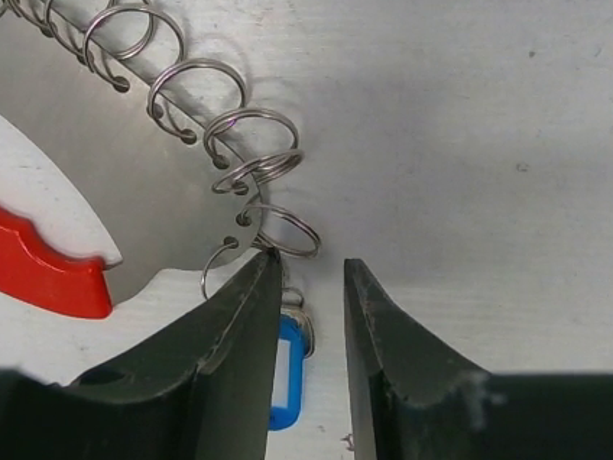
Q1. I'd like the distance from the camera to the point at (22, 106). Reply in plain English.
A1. I'd say 14.9 centimeters.

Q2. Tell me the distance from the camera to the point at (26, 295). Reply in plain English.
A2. I'd estimate 17.8 centimeters.

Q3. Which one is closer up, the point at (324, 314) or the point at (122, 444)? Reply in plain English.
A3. I'd say the point at (122, 444).

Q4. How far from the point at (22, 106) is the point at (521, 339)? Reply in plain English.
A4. Straight line: 15.5 centimeters.

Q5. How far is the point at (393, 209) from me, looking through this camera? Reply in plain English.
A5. It's roughly 15.2 centimeters from the lens.

